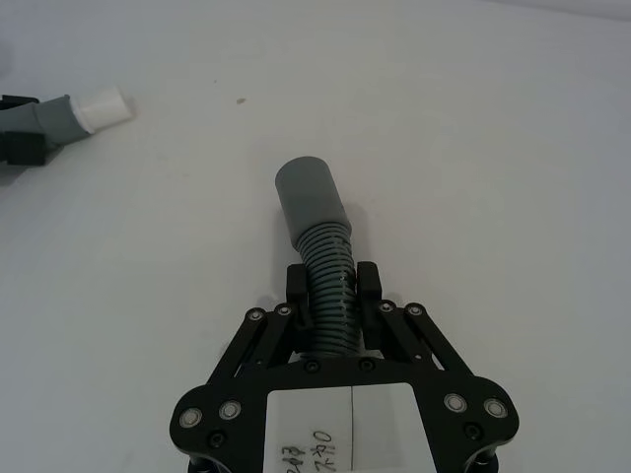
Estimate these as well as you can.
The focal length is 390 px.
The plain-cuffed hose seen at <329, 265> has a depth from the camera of 16.2 cm.
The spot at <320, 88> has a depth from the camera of 22.6 cm.
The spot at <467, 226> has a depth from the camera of 17.9 cm.
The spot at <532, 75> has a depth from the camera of 21.9 cm.
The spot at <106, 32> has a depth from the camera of 26.4 cm.
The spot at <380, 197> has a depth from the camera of 18.9 cm.
